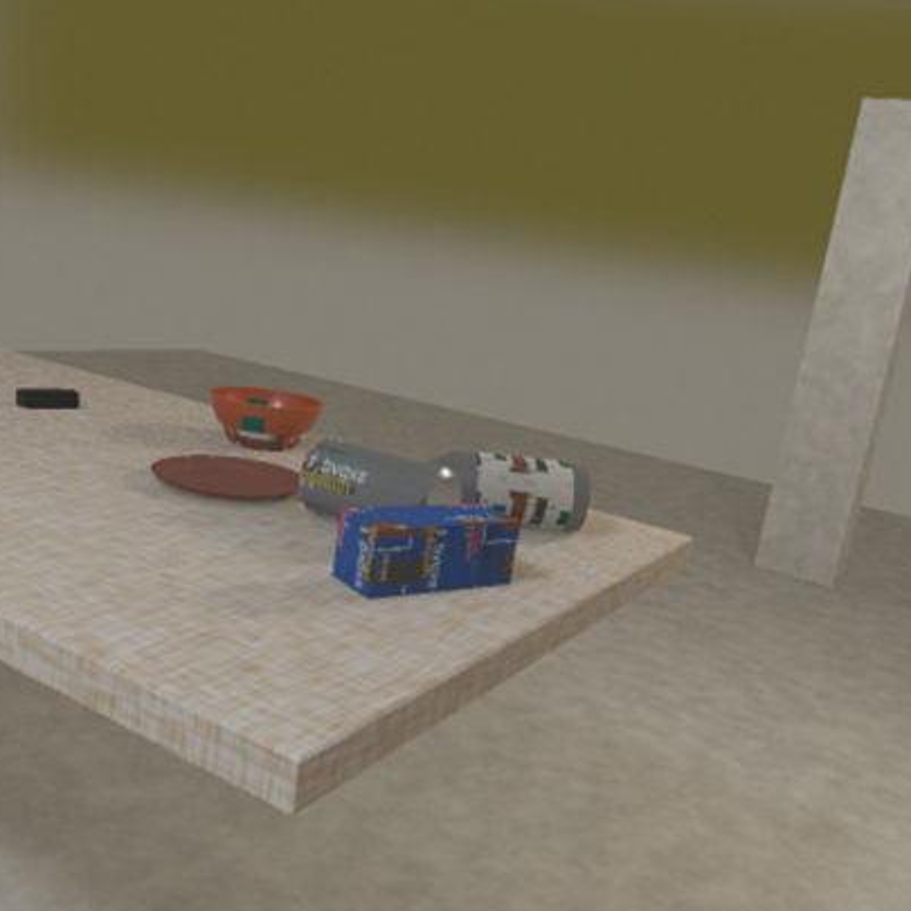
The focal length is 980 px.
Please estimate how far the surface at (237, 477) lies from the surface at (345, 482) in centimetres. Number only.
16

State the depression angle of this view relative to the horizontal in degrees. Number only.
11

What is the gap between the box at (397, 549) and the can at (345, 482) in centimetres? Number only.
2

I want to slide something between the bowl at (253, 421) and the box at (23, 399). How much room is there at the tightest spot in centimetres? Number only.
16

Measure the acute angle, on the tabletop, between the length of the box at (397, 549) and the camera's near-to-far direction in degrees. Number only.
50

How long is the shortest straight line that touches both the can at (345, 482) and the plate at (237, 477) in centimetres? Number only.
2

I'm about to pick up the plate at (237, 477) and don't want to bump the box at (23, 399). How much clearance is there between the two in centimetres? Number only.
26

